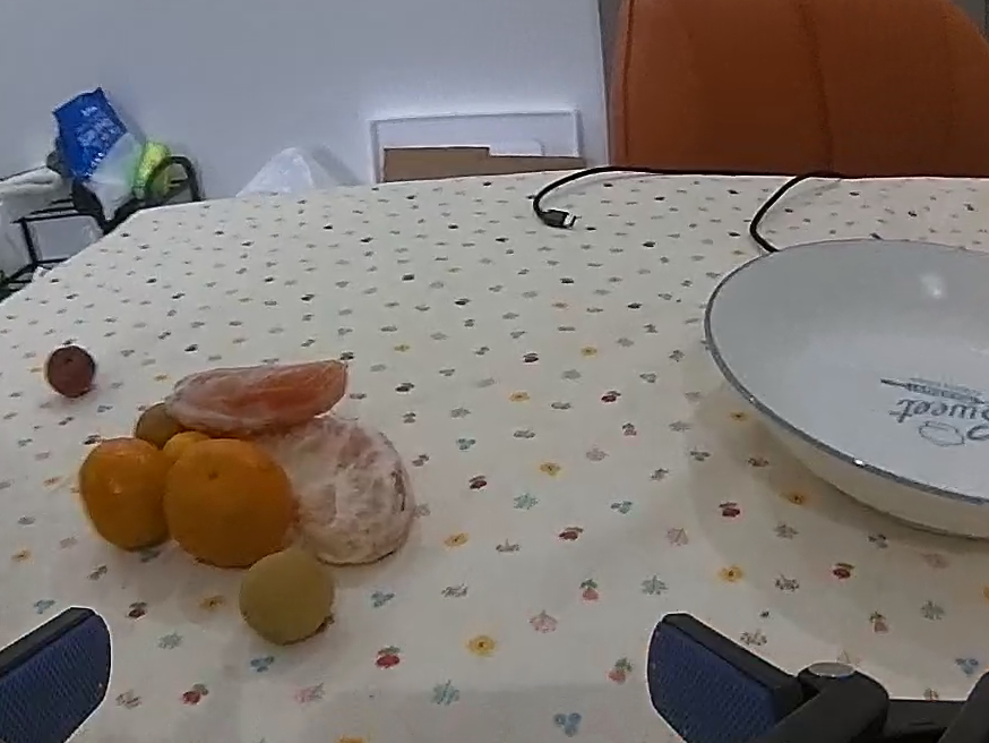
How wide is the small green fruit from the gripper's point of view (centimeters)? No need to be exact.
3cm
Depth to the small green fruit, please. Answer in centimeters. No need to be exact.
24cm
What's the distance to the white bowl from the camera position (centimeters)? No need to be exact.
29cm
How far is it from the small green fruit at (286, 597) over to the white bowl at (952, 393) (centimeters)? No need to be exact.
27cm
